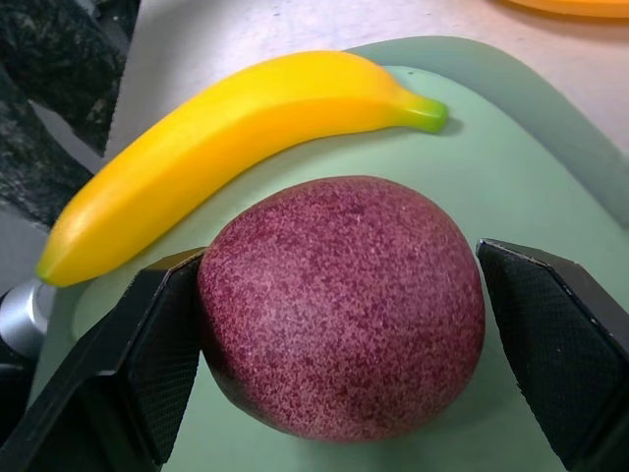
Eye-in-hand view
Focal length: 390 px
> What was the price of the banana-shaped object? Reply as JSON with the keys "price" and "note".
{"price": null, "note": "The price can't be told from the photo."}
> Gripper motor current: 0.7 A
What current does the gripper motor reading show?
The gripper motor current reads 0.7 A.
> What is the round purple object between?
The round purple object is between the two black fingers of the gripper.
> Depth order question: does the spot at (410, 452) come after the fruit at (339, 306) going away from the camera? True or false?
true
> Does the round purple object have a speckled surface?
Yes, the round purple object is covered in small speckles.
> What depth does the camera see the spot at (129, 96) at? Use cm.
about 25.4 centimeters
